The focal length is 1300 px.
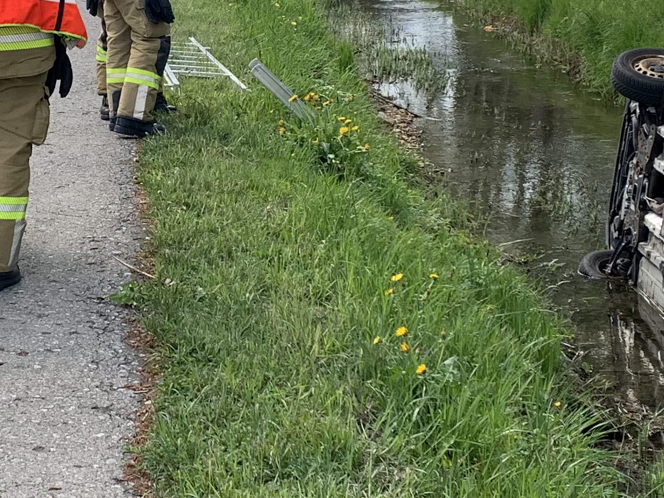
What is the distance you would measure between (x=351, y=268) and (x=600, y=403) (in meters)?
1.53

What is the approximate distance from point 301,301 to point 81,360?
105 cm

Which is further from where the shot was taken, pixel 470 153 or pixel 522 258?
pixel 470 153

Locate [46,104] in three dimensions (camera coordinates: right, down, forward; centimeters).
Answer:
(-127, -64, 585)

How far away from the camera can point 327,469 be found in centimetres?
436

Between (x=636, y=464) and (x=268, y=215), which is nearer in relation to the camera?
(x=636, y=464)

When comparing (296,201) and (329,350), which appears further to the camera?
(296,201)

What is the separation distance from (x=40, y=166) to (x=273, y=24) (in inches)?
270

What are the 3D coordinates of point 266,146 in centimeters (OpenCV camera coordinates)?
(-44, -70, 883)

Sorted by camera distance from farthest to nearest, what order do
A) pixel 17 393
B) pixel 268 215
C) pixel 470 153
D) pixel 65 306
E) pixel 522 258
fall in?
pixel 470 153
pixel 522 258
pixel 268 215
pixel 65 306
pixel 17 393

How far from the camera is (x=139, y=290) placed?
5.91m

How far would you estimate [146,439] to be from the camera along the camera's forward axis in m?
4.58

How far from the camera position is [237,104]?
32.9 feet

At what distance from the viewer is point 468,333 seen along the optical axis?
19.3 ft

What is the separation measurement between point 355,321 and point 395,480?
4.31ft

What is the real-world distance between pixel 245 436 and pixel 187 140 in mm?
4564

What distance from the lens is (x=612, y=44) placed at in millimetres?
15164

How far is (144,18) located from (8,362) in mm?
4220

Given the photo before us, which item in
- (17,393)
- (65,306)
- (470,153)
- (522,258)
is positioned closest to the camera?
(17,393)

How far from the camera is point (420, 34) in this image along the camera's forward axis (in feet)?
61.4

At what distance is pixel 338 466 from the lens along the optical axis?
438cm

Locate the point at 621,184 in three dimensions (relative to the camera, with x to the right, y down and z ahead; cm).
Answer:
(189, -42, 837)

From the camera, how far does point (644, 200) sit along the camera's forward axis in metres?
7.94
